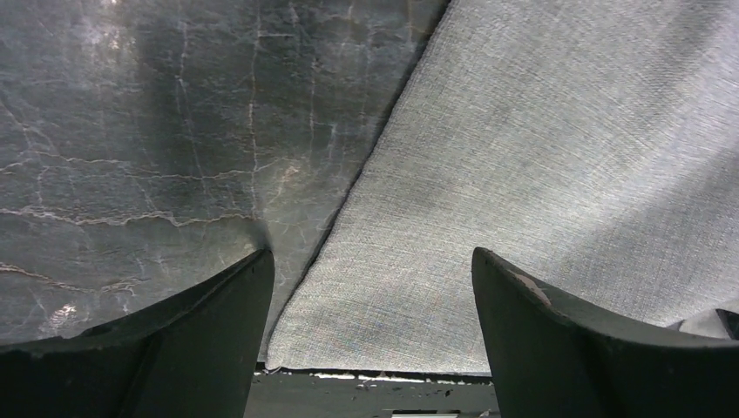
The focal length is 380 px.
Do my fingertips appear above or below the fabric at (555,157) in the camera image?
below

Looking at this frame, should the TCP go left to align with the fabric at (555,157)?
nope

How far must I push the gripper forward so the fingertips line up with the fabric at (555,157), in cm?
3.8 cm

